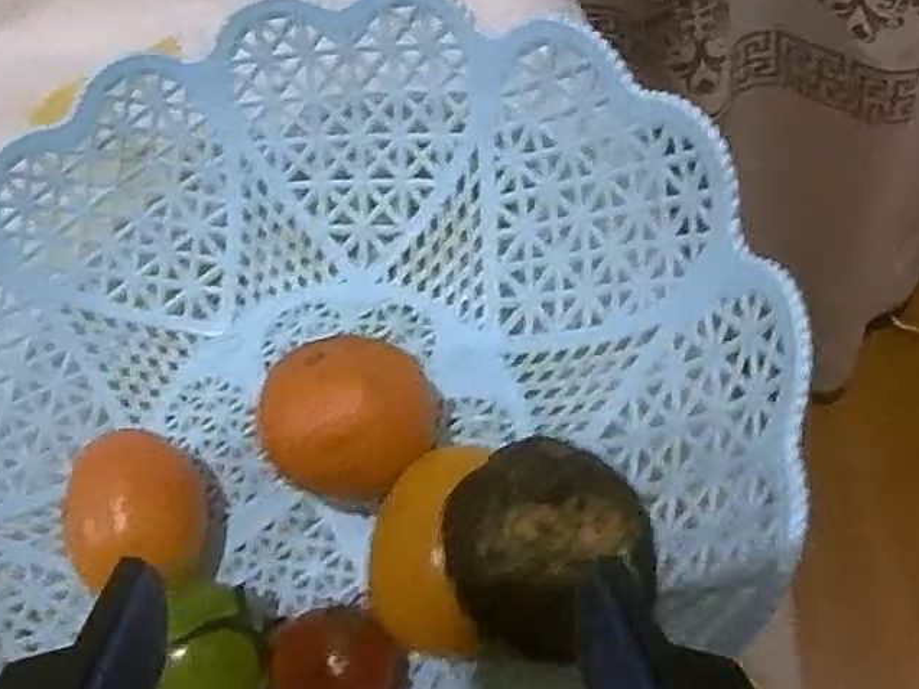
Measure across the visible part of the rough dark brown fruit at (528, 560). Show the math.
True size ≈ 3.5 cm
Edge pixels: (466, 609), (628, 483)
Size in the image = √((628 − 466)² + (609 − 483)²) = 205 px
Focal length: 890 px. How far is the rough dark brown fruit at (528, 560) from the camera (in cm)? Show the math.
Distance from the camera = focal length × true size ÷ size in the image = 890 × 3.5 ÷ 205 = 15.2 cm
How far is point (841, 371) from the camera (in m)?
0.794
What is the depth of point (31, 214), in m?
0.230
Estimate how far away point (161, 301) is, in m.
0.242
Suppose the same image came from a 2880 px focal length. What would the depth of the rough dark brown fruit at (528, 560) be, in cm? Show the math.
Distance from the camera = focal length × true size ÷ size in the image = 2880 × 3.5 ÷ 205 = 49.2 cm
